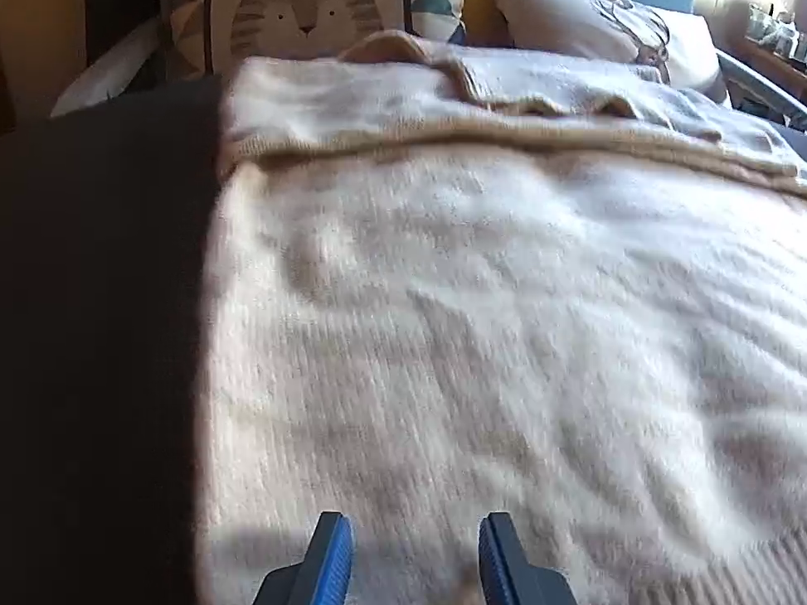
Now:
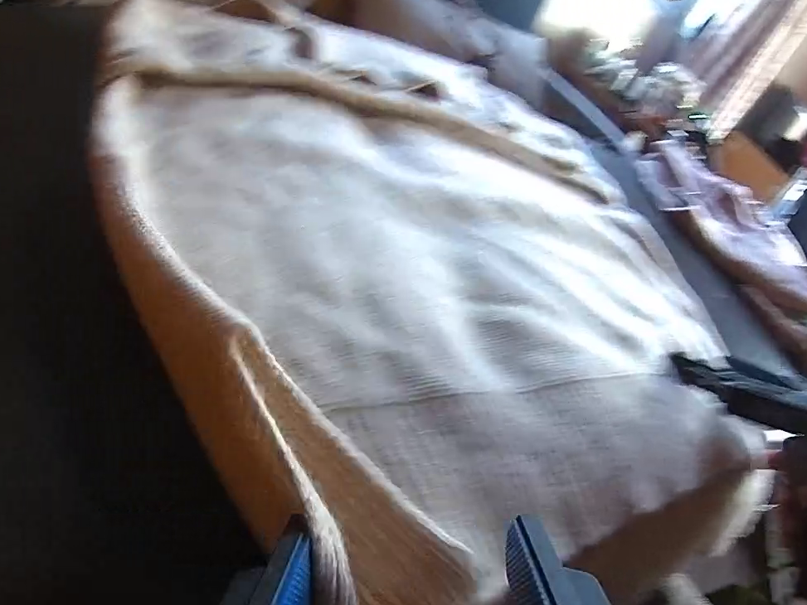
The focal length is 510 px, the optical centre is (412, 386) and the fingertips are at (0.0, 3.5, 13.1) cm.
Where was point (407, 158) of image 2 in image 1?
[603, 203]
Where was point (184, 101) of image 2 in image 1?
[320, 180]
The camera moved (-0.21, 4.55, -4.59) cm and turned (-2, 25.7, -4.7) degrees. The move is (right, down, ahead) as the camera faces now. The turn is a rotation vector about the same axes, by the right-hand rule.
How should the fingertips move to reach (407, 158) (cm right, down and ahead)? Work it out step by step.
Same point in image 1: (603, 203)
Lens distortion: too large to triangulate
Depth ≈ 30.2 cm
Right of the camera ≈ -0.3 cm
Down from the camera ≈ -14.6 cm
Offset = (right, down, depth) - fingertips = (-0.3, -14.6, 30.2) - (0.0, 3.5, 13.1) = (-0.3, -18.1, 17.1) cm
Between the fingers? no
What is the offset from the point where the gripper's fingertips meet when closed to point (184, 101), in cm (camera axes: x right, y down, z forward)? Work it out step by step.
Same point in image 1: (320, 180)
Lens distortion: too large to triangulate
Depth ≈ 23.3 cm
Right of the camera ≈ -12.8 cm
Down from the camera ≈ -16.1 cm
Offset = (right, down, depth) - fingertips = (-12.8, -16.1, 23.3) - (0.0, 3.5, 13.1) = (-12.8, -19.6, 10.2) cm
Between the fingers? no
